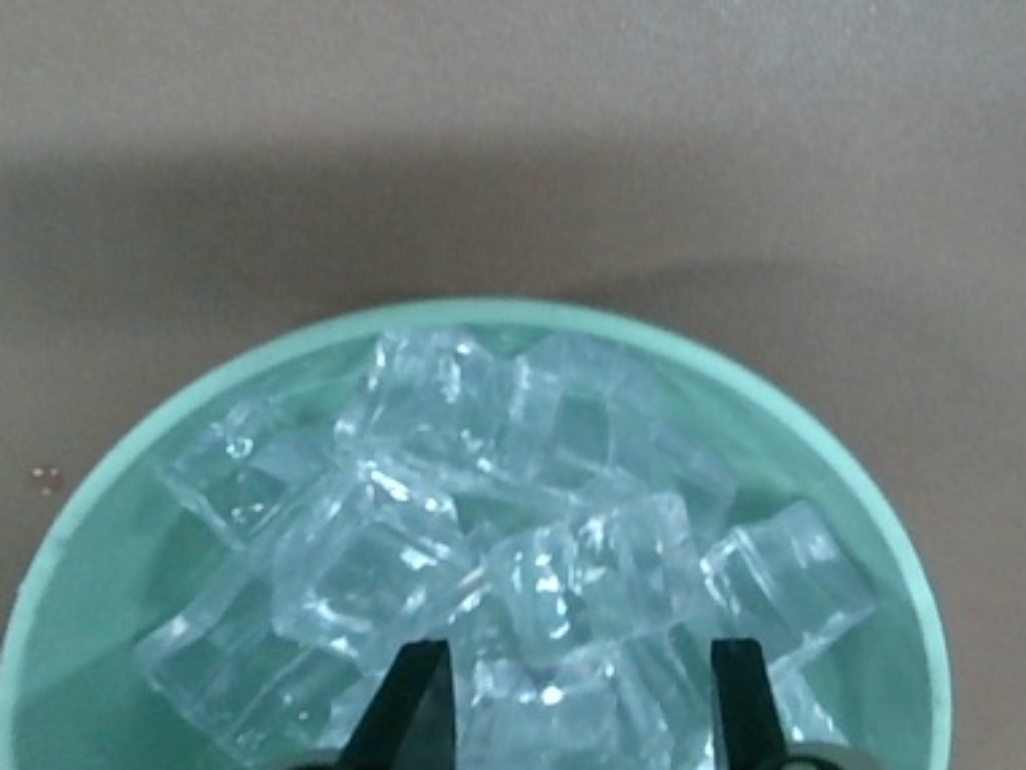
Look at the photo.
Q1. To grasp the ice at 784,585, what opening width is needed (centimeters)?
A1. 2.2 centimeters, roughly.

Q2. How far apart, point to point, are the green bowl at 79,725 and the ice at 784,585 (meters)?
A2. approx 0.107 meters

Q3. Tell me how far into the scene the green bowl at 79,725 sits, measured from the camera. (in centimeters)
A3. Maybe 15.2 centimeters.

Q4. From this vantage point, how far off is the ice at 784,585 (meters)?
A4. It's 0.165 meters away.

